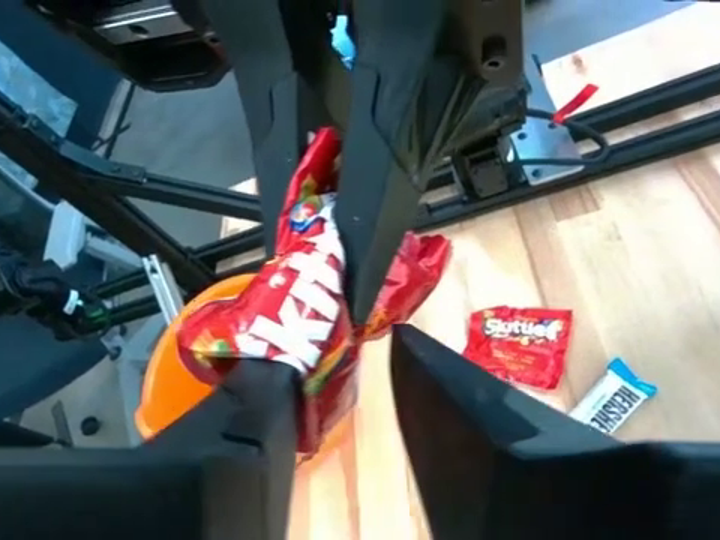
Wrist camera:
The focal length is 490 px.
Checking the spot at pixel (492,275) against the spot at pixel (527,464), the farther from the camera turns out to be the spot at pixel (492,275).
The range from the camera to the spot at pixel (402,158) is 4.0 inches.
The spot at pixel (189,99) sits 105.0 inches from the camera.
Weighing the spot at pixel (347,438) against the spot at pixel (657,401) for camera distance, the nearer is the spot at pixel (657,401).
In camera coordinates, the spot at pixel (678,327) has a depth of 15.6 inches.
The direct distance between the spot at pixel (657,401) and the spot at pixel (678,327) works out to 2.4 inches.
